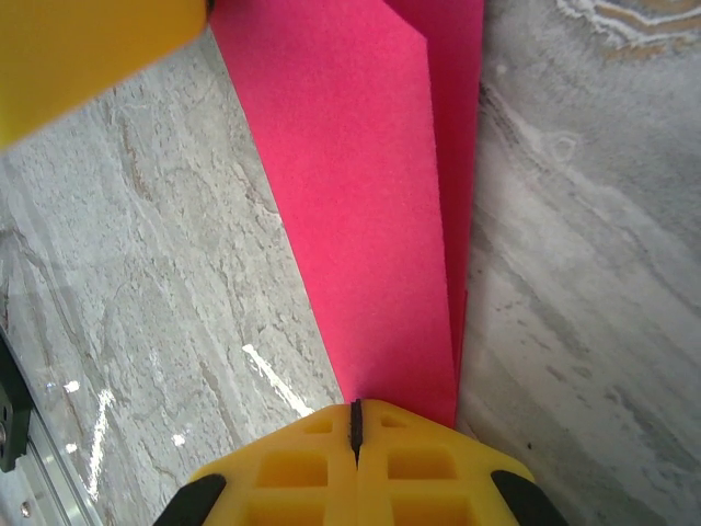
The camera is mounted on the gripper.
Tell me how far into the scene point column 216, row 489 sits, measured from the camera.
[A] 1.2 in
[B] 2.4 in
[B] 2.4 in
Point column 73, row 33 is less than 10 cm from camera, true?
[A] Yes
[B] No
[A] Yes
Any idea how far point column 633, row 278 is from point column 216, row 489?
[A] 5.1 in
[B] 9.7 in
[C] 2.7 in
[C] 2.7 in
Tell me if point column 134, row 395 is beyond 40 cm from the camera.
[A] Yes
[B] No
[B] No
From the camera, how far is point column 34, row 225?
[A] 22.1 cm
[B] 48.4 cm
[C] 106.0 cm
[A] 22.1 cm
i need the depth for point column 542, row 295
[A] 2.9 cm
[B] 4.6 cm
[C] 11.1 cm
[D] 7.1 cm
[D] 7.1 cm
